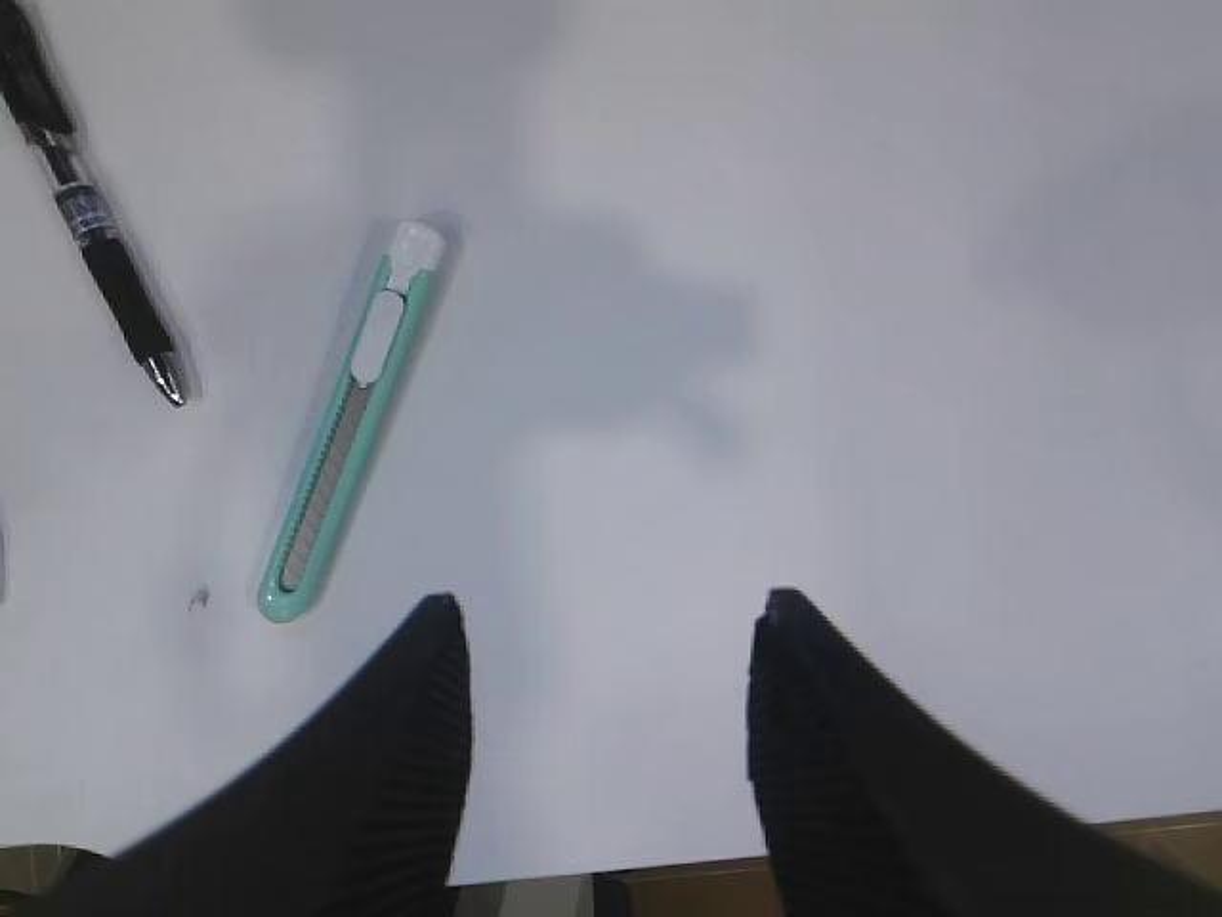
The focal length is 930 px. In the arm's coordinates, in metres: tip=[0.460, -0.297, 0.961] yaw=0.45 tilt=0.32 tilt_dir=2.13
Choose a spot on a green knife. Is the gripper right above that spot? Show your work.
Green knife: pixel (354, 449)
Spot straight below the gripper: (614, 443)
Offset right in the picture ~ -0.079 m
Offset up in the picture ~ -0.002 m
Picture right, in the arm's axes = (cos(yaw), sin(yaw)) = (cos(0.45), sin(0.45)) = (0.900, 0.435)
Picture up, in the arm's axes = (-sin(yaw), cos(yaw)) = (-0.435, 0.900)
Move = offset right * picture right + offset up * picture up = -0.079 * (0.900, 0.435) + (-0.002) * (-0.435, 0.900) = (-0.070, -0.036) m
New position = tip + move = (0.460, -0.297) + (-0.070, -0.036) = (0.390, -0.333) m
Distance to move = sqrt((-0.070)**2 + (-0.036)**2) = 0.079 m
Lined up (within 0.02 m)? 0.079 >= 0.02, so no
